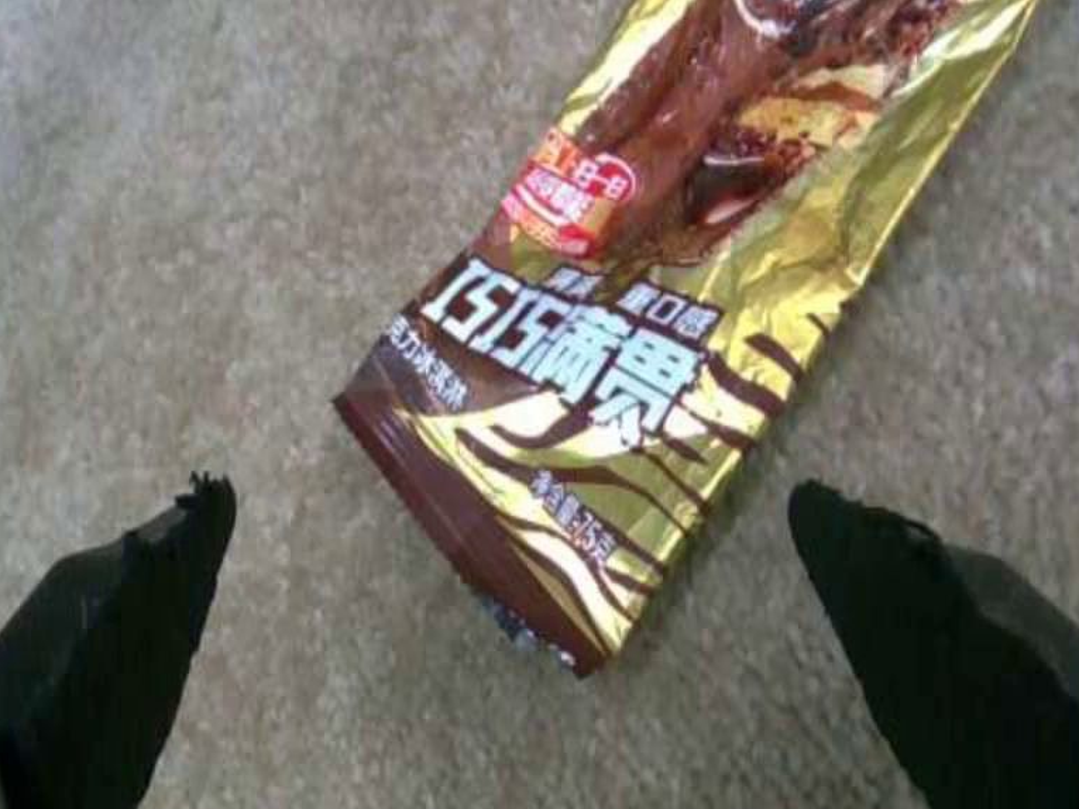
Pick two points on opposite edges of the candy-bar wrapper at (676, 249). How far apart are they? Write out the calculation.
Actual span ≈ 7.2 cm
Edge pixels: (532, 153), (821, 347)
Span in pixels = √((821 − 532)² + (347 − 153)²) = 348 px
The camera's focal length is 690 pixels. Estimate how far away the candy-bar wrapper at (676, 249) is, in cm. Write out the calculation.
Distance from the camera = focal length × actual span / span in pixels = 690 × 7.2 / 348 = 14.3 cm
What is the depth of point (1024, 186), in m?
0.127
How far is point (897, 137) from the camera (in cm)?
12.9
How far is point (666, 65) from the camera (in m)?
0.153
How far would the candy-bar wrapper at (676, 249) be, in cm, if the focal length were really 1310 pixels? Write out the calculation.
Distance from the camera = focal length × actual span / span in pixels = 1310 × 7.2 / 348 = 27.1 cm
